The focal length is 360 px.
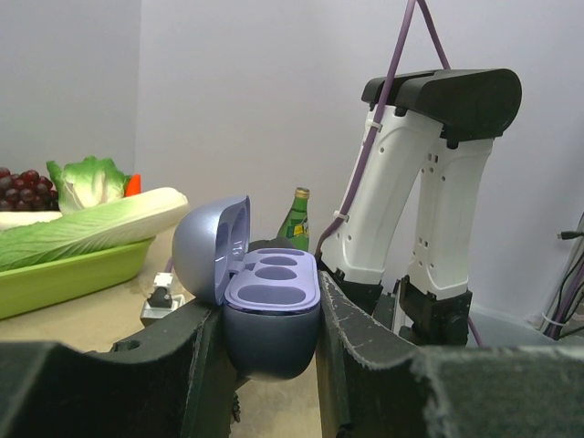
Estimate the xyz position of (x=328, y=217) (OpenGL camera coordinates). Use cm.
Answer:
(7.0, 0.9, -80.4)

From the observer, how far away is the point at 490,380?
0.036m

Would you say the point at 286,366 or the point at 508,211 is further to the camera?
the point at 508,211

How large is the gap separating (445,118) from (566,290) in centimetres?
55.5

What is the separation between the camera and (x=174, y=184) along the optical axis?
3.036 ft

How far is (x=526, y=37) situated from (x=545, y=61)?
51 mm

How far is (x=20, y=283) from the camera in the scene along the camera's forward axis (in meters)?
0.440

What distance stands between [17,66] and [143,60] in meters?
0.300

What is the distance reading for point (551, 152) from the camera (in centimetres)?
63.3

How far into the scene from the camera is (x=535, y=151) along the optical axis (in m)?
0.641

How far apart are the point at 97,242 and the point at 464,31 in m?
0.705

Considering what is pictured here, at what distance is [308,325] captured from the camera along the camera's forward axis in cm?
11.1

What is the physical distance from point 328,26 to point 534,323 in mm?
727

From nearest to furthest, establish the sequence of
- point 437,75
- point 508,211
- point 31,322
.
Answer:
1. point 437,75
2. point 31,322
3. point 508,211

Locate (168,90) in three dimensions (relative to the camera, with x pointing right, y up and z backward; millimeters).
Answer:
(-317, 321, -866)

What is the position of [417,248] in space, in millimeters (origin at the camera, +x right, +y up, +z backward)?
(150, -34, -445)

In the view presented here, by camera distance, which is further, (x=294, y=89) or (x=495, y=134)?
(x=294, y=89)

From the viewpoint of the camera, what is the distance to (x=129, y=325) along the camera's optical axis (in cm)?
49.6

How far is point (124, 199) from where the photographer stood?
556mm

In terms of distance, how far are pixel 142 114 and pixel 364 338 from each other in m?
0.975

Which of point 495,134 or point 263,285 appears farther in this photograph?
point 495,134

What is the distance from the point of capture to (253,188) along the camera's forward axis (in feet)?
2.791

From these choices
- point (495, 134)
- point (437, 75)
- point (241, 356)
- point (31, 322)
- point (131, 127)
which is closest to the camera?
point (241, 356)
